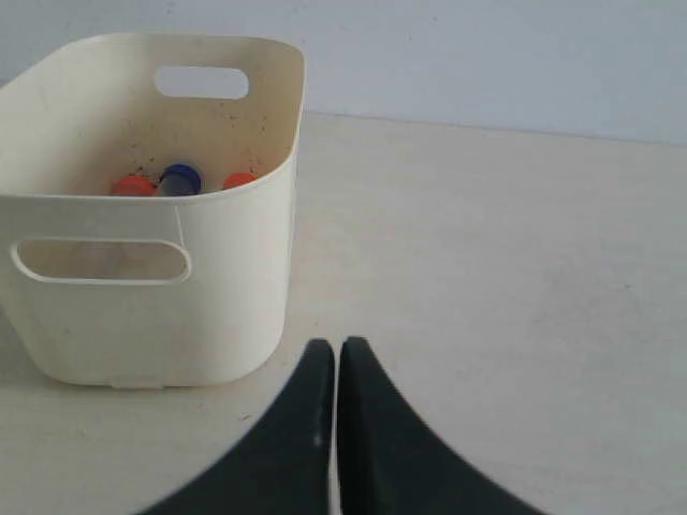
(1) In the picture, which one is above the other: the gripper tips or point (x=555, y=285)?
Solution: Point (x=555, y=285)
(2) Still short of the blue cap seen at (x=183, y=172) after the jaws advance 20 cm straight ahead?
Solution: Yep
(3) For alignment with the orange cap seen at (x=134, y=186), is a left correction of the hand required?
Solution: Yep
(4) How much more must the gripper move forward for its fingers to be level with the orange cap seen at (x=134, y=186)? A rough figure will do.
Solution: 14 in
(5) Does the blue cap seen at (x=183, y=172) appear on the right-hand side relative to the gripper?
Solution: Nope
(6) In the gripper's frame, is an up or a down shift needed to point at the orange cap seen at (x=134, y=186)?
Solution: Down
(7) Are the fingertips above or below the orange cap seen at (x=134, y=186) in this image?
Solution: Below
